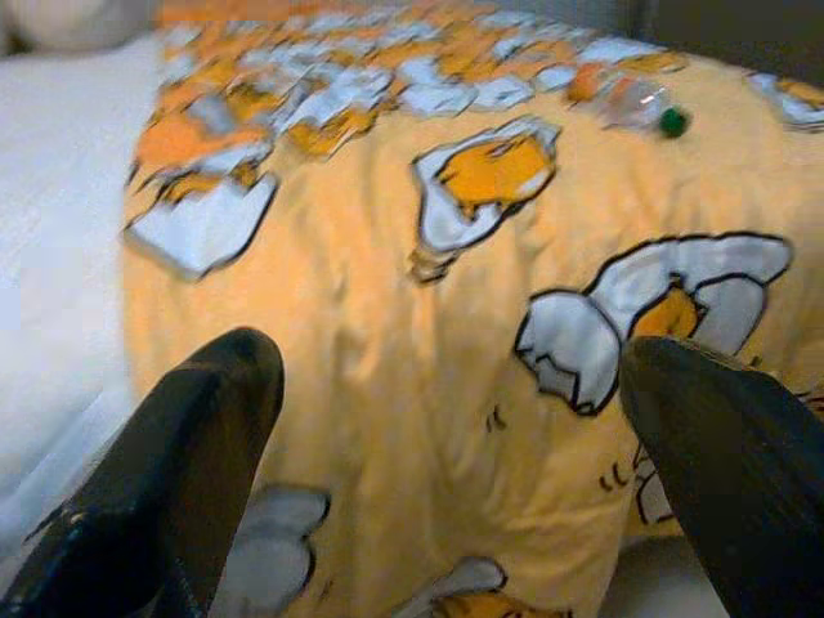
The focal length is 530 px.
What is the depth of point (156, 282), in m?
0.40
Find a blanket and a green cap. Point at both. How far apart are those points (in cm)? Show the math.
Blanket: pixel (376, 187), depth ≈ 48.3 cm
Green cap: pixel (674, 122), depth ≈ 55.0 cm
Offset in the image plane ≈ 31.9 cm
Depth offset = 55.0 - 48.3 = 6.7 cm
Total distance = sqrt(offset in the image plane^2 + depth offset^2) = sqrt(31.9^2 + 6.7^2) = 32.6 cm
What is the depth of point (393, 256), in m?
0.41
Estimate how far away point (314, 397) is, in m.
0.36
